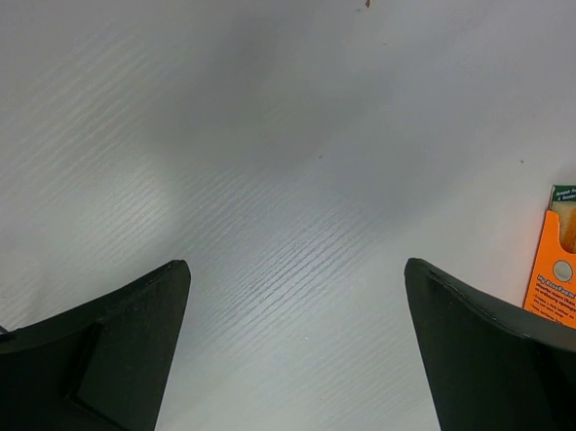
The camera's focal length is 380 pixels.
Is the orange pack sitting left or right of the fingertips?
right
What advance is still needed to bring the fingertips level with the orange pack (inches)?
1.6
